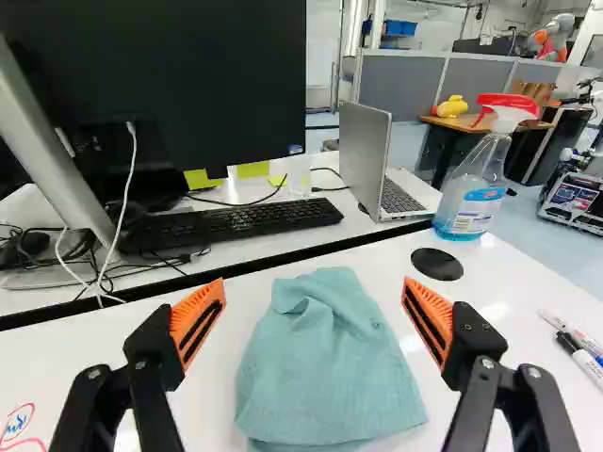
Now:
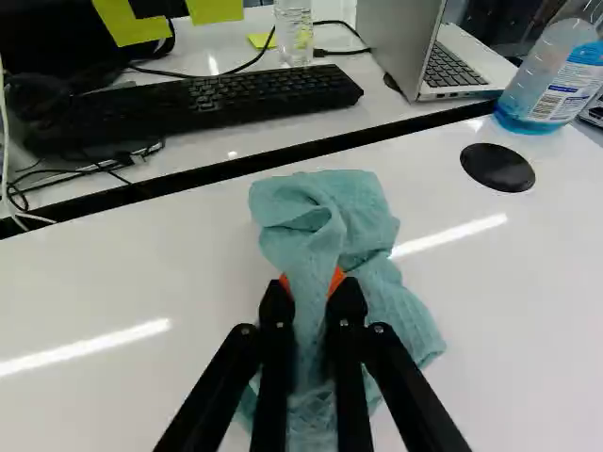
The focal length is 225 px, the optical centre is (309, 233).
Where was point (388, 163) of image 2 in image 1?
[362, 261]
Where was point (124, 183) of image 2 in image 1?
[182, 274]
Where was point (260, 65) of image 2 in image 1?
[276, 197]
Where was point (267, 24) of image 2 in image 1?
[281, 171]
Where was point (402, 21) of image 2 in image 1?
[364, 177]
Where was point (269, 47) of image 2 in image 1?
[283, 185]
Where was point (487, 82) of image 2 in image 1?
[425, 208]
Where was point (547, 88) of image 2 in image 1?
[458, 214]
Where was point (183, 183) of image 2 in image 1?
[222, 274]
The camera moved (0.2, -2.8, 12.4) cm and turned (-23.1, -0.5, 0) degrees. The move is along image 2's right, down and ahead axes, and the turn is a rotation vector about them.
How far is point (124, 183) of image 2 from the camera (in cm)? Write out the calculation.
In image 1: (182, 274)
Lens distortion: small
Corrected for the turn = (182, 274) rotated by (23.1, 0.5, 0) degrees = (183, 182)
Shift in x = 183 − 124 = 59 px
Pixels from centre = 183 − 309 = -126 px
Depth = (focal length × move right − pixels from centre × move ahead) / shift = (225 × 0.2 − (-126) × 12.4) / 59 = (45 − (-1562.4)) / 59 = 1607.4 / 59 = 27.2 cm
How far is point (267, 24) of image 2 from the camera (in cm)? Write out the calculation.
In image 1: (281, 171)
Lens distortion: small
Corrected for the turn = (281, 171) rotated by (23.1, 0.5, 0) degrees = (277, 54)
Shift in y = 54 − 24 = 30 px
Pixels from centre = 54 − 233 = -179 px
Depth = (focal length × move down − pixels from centre × move ahead) / shift = (225 × (-2.8) − (-179) × 12.4) / 30 = (-630 − (-2219.6)) / 30 = 1589.6 / 30 = 53.0 cm
